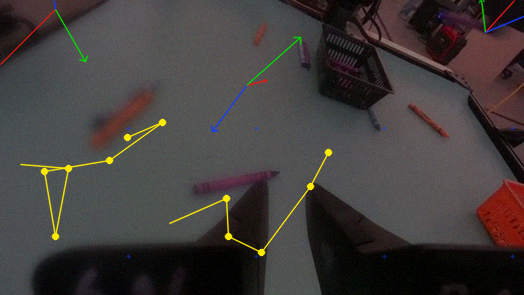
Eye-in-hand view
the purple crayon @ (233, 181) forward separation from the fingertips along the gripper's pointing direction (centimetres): 12.6
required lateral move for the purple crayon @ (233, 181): left
